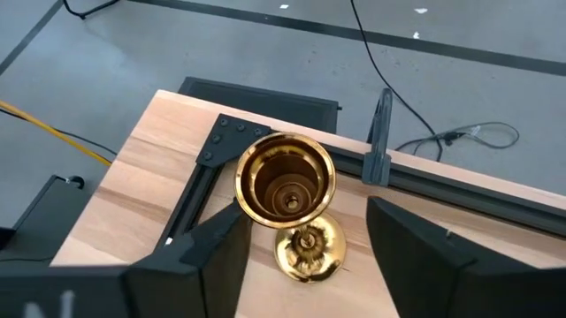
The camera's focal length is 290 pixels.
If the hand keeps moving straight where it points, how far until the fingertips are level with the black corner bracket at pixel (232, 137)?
Something like 19 centimetres.

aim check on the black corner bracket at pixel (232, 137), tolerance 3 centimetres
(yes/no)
No.

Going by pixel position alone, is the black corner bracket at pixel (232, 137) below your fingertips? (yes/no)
No.

